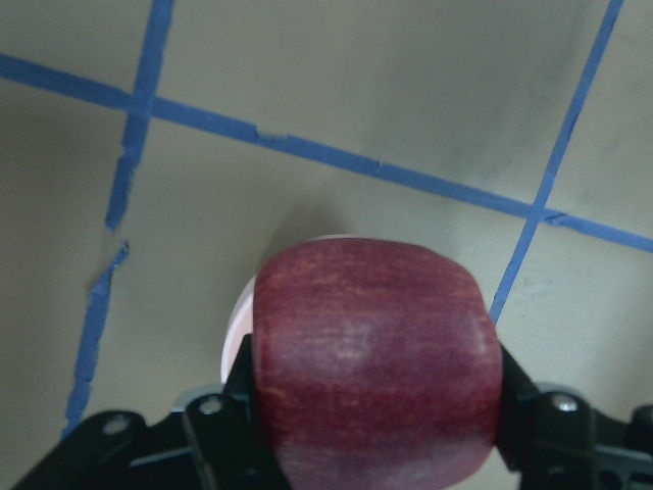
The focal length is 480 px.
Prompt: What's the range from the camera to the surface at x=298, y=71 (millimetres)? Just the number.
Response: 238

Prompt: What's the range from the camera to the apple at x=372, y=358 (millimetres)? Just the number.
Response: 117

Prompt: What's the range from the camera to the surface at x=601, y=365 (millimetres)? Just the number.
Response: 374

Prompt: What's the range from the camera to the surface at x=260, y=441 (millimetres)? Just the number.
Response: 92

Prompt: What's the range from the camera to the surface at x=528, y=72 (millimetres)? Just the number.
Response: 278

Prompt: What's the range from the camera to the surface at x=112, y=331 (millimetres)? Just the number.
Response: 249

